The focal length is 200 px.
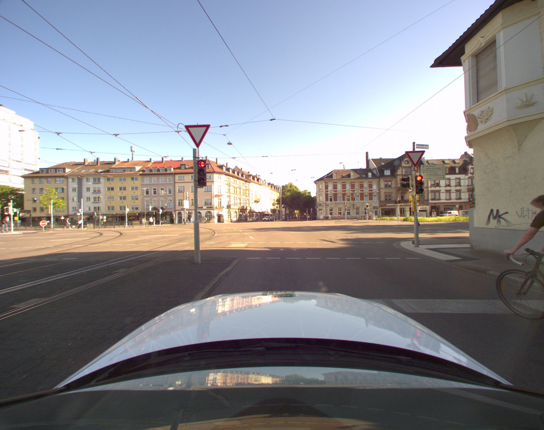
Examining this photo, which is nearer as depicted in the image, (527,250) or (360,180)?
(527,250)

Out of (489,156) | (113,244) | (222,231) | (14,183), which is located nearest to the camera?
(489,156)

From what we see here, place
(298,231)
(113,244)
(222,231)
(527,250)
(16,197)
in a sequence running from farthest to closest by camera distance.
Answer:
(16,197), (222,231), (298,231), (113,244), (527,250)

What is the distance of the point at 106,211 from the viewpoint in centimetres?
5845

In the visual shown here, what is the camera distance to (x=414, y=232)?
1496 cm

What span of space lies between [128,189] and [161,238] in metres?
56.8

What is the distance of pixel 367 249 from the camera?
8.75m

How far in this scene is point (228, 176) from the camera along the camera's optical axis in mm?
62054

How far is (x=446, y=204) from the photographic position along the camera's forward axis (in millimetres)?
56812

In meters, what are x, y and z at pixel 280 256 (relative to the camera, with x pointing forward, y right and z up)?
(7.23, 0.16, -1.49)

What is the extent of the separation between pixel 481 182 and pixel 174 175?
6335 centimetres

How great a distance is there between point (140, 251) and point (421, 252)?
11406mm

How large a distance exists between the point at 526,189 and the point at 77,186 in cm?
8327

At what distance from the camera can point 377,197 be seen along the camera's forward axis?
57.4 metres

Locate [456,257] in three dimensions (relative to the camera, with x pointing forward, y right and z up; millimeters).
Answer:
(6751, 5982, -1426)

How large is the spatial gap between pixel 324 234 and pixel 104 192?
226 ft

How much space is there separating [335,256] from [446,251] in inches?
165

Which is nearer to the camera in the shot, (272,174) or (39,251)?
(39,251)

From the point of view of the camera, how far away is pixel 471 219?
25.3 ft

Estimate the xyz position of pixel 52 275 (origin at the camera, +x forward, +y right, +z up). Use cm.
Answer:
(512, -562, -153)

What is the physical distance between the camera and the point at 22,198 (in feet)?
206

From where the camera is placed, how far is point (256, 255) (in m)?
7.53

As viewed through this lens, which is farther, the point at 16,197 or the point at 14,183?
the point at 14,183
